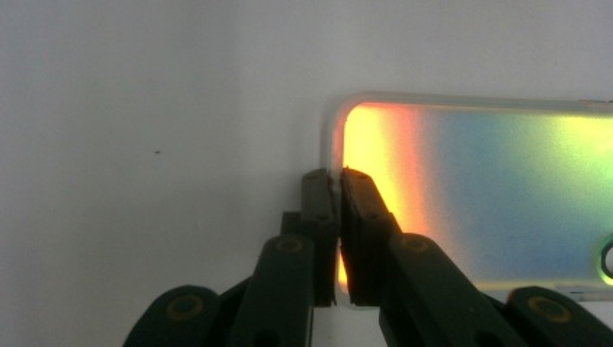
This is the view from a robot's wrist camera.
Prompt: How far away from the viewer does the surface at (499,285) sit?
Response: 10.8 cm.

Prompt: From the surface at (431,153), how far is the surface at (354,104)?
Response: 3.2 cm.

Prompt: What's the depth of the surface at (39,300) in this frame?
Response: 11.2 cm.

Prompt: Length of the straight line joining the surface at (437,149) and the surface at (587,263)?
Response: 7.2 cm.

